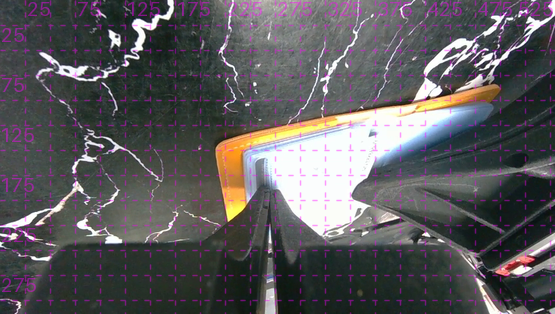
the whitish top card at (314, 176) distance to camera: 15.7 cm
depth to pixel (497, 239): 15.3 cm
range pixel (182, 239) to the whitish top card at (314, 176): 9.6 cm
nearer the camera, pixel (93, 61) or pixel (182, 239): Pixel (93, 61)
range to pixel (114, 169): 11.4 cm
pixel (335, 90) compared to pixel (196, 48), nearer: Pixel (196, 48)
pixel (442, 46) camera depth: 11.9 cm
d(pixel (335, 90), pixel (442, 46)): 4.9 cm
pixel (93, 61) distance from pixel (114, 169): 5.0 cm
